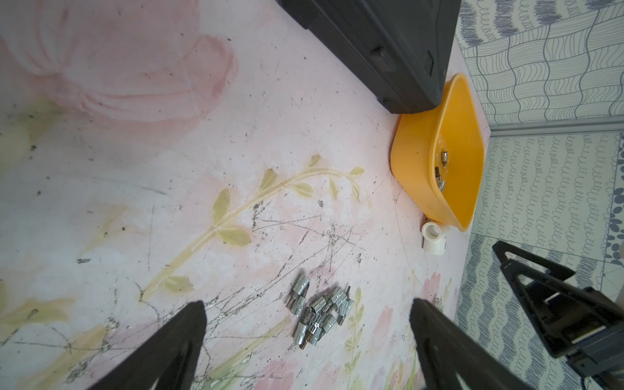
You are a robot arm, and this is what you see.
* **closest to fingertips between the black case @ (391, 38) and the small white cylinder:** black case
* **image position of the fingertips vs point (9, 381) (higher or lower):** higher
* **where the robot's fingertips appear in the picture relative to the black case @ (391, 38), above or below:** below
